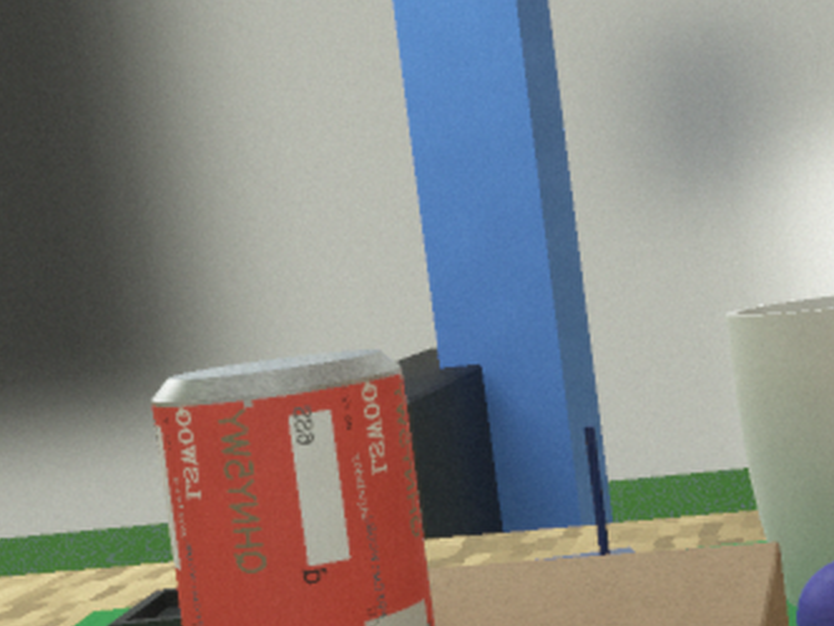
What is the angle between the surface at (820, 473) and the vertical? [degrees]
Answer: Approximately 4°
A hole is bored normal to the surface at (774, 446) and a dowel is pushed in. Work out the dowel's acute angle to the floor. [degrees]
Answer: Approximately 4°
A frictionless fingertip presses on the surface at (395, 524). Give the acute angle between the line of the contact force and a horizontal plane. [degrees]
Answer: Approximately 0°
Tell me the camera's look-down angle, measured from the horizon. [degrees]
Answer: Approximately 2°
